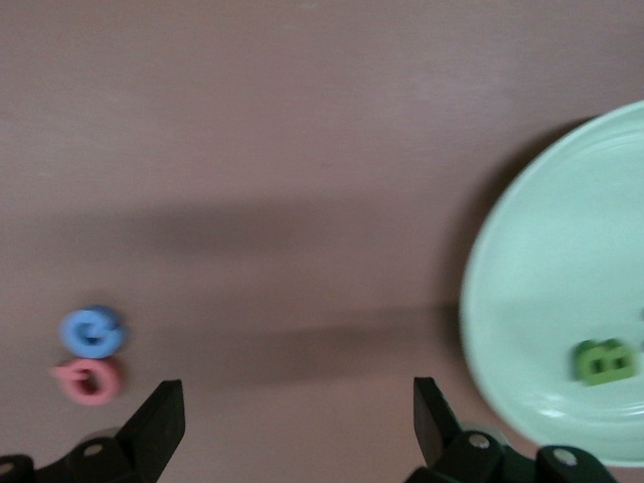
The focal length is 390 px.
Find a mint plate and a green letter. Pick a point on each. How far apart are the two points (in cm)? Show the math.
Mint plate: pixel (543, 303), depth ≈ 22.0 cm
Green letter: pixel (608, 362), depth ≈ 22.2 cm
Offset in the image plane ≈ 5.1 cm
Depth offset = 22.2 - 22.0 = 0.2 cm
Straight-line distance = sqrt(offset in the image plane^2 + depth offset^2) = sqrt(5.1^2 + 0.2^2) = 5.1 cm
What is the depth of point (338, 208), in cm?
21.7
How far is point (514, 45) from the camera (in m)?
0.196
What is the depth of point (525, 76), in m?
0.199
